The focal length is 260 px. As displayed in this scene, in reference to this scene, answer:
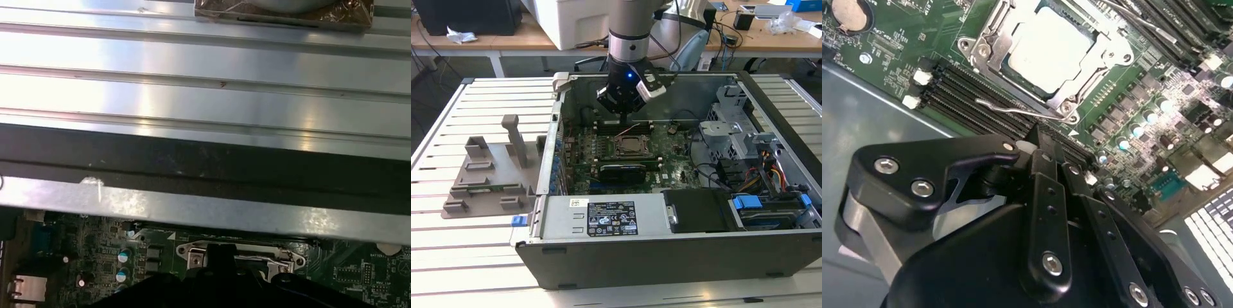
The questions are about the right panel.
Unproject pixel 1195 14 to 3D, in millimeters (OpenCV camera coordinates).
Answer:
(106, -87, 158)

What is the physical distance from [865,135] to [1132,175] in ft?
0.74

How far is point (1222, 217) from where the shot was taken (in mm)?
184

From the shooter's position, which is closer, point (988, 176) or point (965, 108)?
point (988, 176)

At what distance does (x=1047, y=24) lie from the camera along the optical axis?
156 millimetres

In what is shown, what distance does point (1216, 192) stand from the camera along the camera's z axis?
19.5 cm

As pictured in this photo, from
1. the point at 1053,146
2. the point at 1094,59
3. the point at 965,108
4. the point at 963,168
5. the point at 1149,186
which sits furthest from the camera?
the point at 1149,186

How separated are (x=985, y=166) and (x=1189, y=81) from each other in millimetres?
166

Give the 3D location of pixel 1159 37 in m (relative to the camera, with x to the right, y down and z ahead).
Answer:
(0.088, -0.076, 0.166)

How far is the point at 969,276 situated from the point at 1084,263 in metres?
0.04

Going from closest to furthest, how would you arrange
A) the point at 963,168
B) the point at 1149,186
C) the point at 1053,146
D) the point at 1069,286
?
the point at 1069,286 → the point at 963,168 → the point at 1053,146 → the point at 1149,186

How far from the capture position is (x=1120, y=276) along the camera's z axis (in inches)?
2.72

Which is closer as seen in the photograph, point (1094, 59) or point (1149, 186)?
point (1094, 59)

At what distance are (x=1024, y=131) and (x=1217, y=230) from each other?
0.524ft

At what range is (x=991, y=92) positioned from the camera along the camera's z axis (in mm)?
188

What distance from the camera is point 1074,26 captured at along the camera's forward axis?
158mm

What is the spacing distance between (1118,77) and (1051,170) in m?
0.10

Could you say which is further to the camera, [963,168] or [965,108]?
[965,108]

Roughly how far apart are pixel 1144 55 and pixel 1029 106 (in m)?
0.09

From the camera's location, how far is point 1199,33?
0.533ft

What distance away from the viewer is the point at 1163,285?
0.09 m

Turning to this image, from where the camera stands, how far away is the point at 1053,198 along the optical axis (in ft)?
0.30

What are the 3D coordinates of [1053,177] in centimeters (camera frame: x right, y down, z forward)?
(1.2, 1.1, 11.2)
